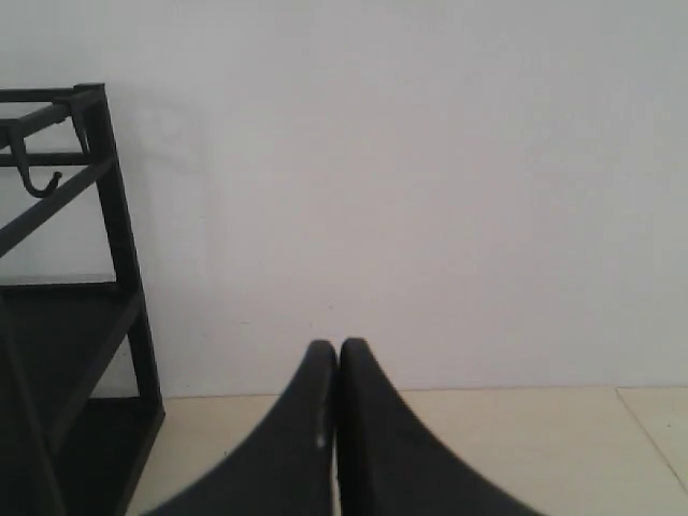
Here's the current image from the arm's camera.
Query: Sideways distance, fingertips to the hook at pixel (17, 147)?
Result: 8in left.
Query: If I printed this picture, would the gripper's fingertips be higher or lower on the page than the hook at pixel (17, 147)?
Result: In the picture, the gripper's fingertips appear lower than the hook at pixel (17, 147).
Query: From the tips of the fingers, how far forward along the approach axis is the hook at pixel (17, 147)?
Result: That'd be 9in.
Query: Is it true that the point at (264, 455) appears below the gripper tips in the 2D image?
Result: Yes.
